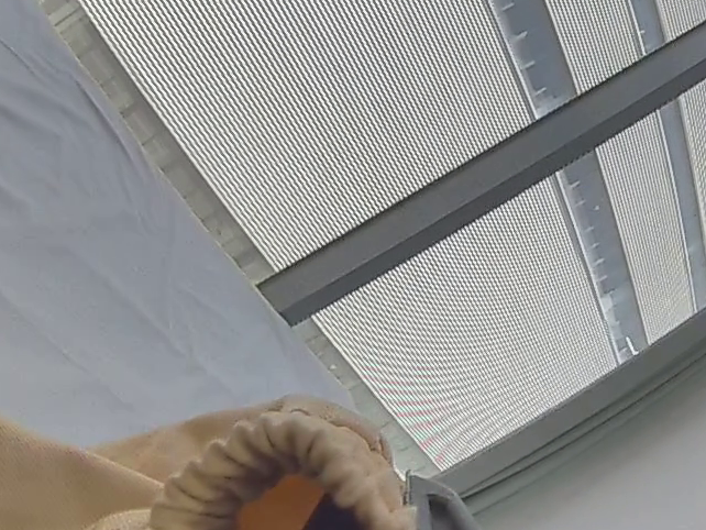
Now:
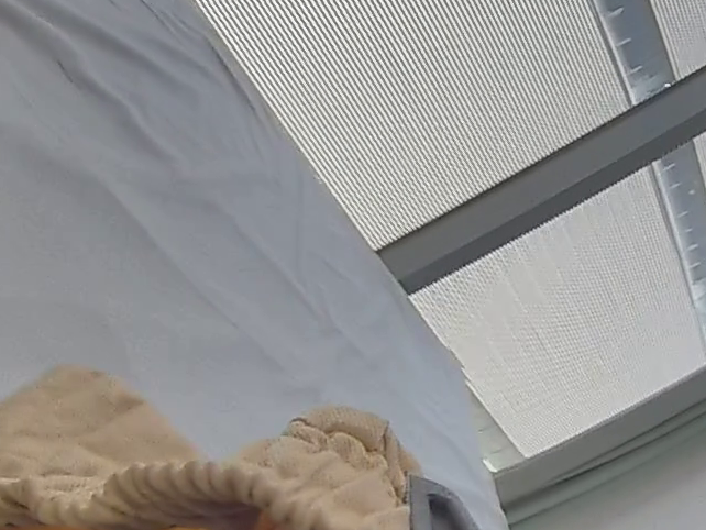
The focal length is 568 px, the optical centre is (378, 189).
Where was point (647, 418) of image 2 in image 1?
[539, 435]
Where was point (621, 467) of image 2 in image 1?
[518, 485]
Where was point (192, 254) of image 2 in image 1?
[41, 301]
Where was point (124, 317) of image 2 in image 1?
out of view
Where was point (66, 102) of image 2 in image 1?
out of view
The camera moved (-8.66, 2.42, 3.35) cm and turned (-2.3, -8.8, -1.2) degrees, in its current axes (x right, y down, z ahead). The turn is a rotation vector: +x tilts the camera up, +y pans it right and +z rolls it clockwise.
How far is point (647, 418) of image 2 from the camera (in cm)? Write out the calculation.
Same point in image 1: (539, 435)
Lens distortion: too large to triangulate
Estimated depth ≈ 172.7 cm
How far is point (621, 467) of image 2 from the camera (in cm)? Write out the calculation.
Same point in image 1: (518, 485)
Lens distortion: too large to triangulate
Estimated depth ≈ 175.3 cm
